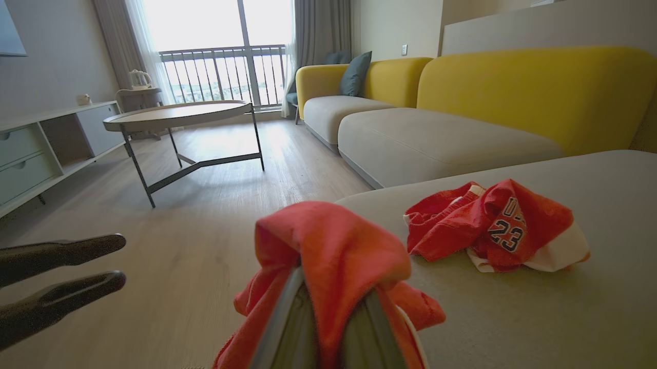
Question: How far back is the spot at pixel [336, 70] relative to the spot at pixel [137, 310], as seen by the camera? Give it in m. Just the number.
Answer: 1.89

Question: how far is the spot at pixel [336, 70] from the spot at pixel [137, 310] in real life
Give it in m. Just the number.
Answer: 2.55

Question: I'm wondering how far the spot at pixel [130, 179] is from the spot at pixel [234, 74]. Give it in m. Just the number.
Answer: 2.09

